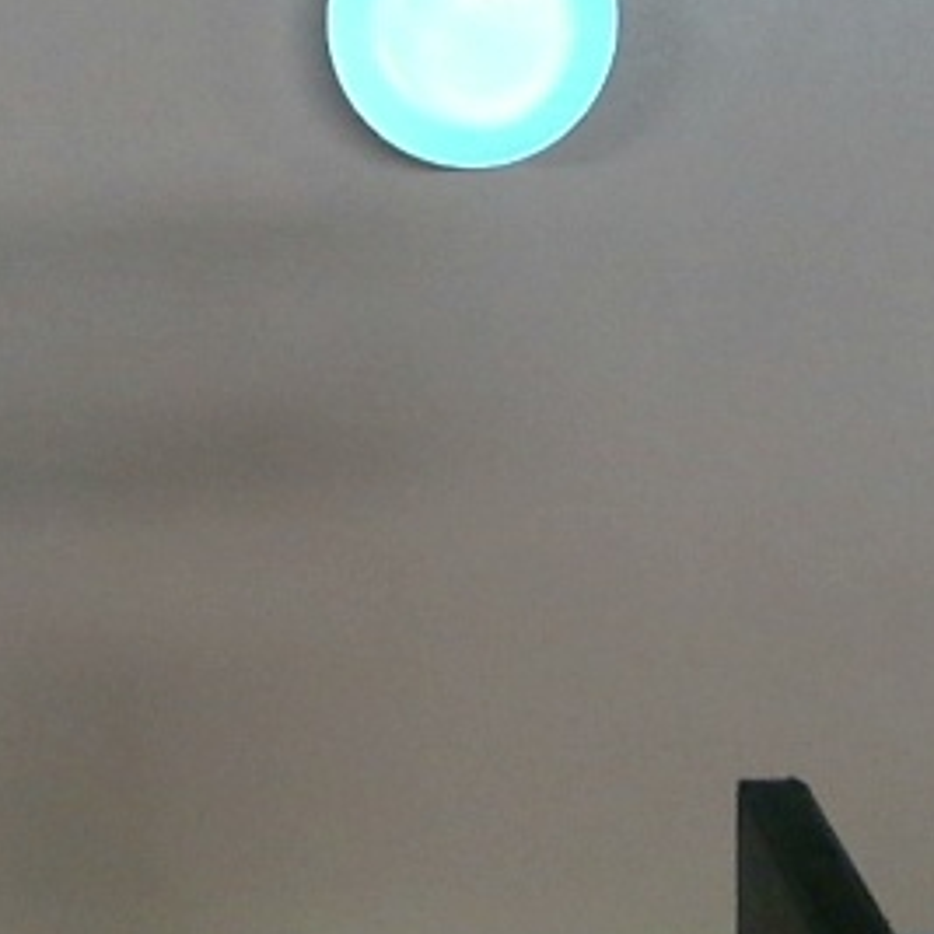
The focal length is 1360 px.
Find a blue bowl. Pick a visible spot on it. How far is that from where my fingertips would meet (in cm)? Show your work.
Where the fingertips would meet: at (339, 806), depth ≈ 16.4 cm
Blue bowl: at (470, 1), depth ≈ 59.3 cm
Ahead = object depth − fingertip depth = 59.3 − 16.4 = 42.9 cm
Right of the fingertips ≈ 2.9 cm
Down from the fingertips ≈ -19.6 cm
Distance = √(ahead² + right² + down²) = √(42.9² + 2.9² + (-19.6)²) = 47.3 cm
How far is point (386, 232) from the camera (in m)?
0.62
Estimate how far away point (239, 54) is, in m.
0.61
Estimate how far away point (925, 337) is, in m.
0.62
